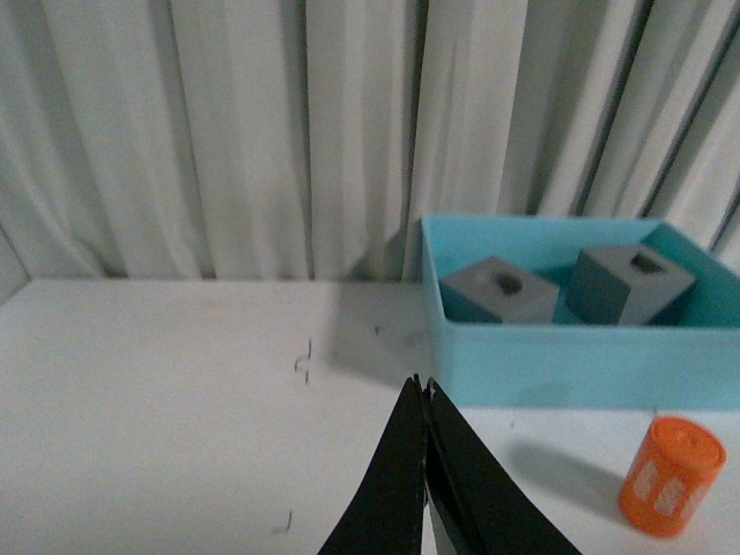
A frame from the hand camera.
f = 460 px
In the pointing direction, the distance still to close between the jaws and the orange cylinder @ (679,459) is 126 millimeters.
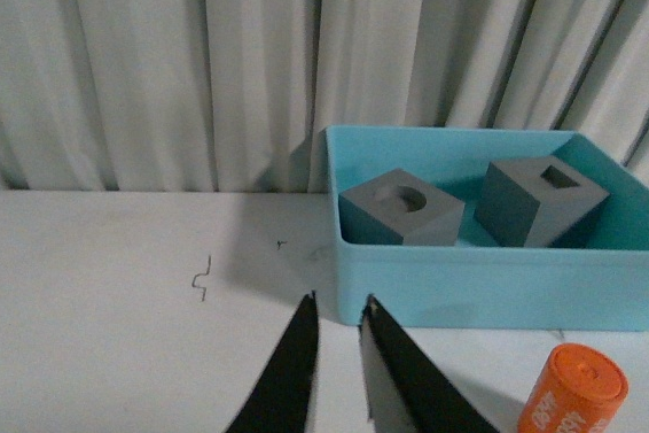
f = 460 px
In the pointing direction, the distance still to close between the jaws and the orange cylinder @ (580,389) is 110 millimeters.
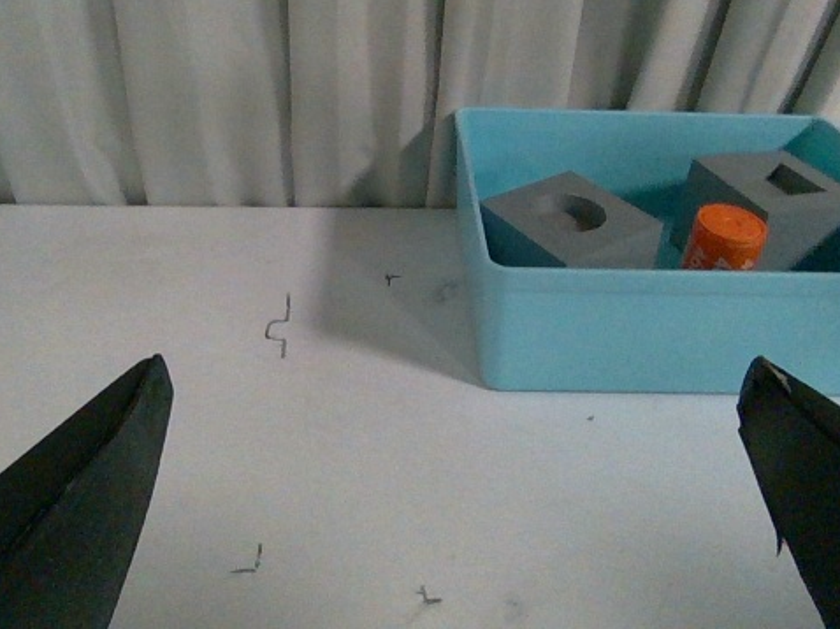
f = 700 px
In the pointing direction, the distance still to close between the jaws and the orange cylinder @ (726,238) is 316 millimeters.
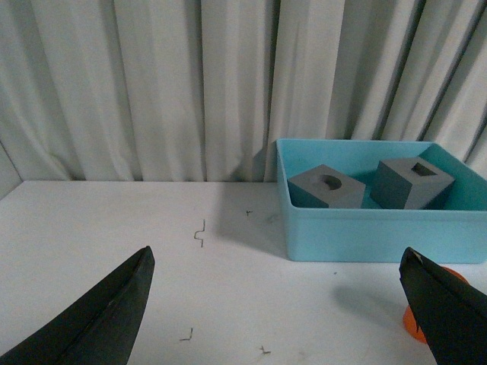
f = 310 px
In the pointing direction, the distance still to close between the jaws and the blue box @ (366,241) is 255 millimeters.
